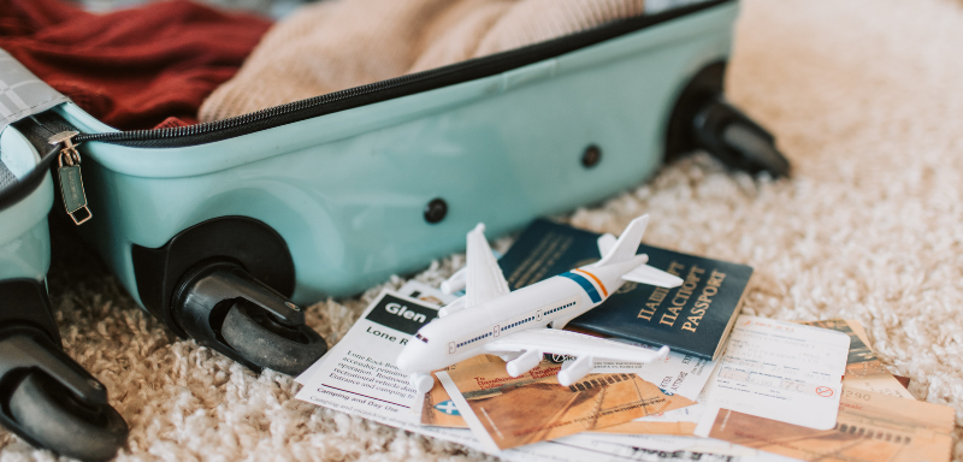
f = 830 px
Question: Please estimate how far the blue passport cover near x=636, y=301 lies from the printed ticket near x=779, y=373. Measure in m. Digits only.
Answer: 0.080

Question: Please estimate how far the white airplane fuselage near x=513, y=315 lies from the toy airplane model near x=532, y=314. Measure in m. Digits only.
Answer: 0.011

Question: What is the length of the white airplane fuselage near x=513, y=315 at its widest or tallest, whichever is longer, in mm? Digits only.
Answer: 126

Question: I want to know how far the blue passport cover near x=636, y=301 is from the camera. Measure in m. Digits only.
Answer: 0.447

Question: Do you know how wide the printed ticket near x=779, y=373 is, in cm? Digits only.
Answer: 6.9

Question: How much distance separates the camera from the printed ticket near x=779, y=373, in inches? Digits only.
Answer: 16.2

